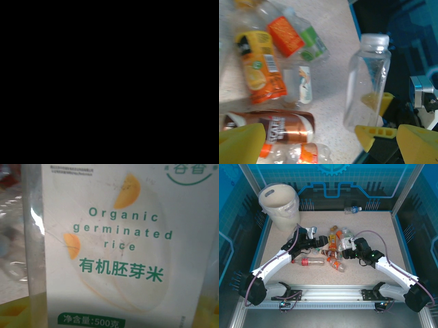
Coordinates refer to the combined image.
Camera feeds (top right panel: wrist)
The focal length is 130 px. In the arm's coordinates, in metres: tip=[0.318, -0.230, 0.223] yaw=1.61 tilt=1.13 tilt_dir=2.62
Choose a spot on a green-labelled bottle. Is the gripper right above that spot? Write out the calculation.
Green-labelled bottle: pixel (311, 44)
Where the gripper would land: (238, 133)
Offset right in the picture: about 0.096 m
Offset up in the picture: about 0.211 m
Picture right, in the arm's axes = (cos(yaw), sin(yaw)) = (cos(1.61), sin(1.61)) = (-0.039, 0.999)
Picture up, in the arm's axes = (-sin(yaw), cos(yaw)) = (-0.999, -0.039)
Move = offset right * picture right + offset up * picture up = 0.096 * (-0.039, 0.999) + 0.211 * (-0.999, -0.039) = (-0.215, 0.088) m
Goal = tip + move = (0.318, -0.230) + (-0.215, 0.088) = (0.103, -0.142) m
Length of the move = sqrt((-0.215)^2 + 0.088^2) = 0.232 m
Lined up (within 0.02 m)? 0.232 >= 0.02, so no
